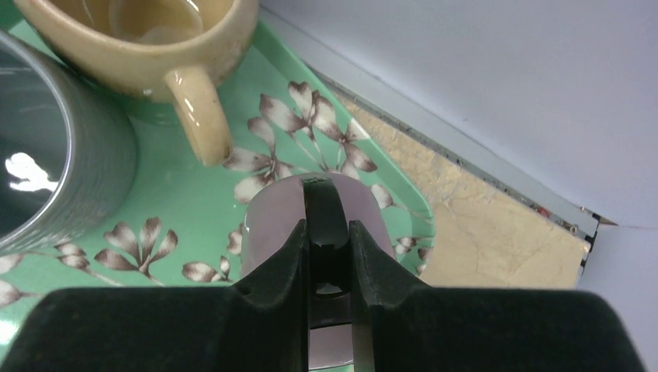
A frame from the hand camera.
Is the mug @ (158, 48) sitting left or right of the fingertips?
left

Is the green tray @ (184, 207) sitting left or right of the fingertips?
left

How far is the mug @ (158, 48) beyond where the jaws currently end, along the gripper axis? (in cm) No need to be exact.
4 centimetres in the pointing direction.

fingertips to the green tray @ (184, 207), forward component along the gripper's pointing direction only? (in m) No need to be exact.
Roughly 0.05 metres ahead of the tips.

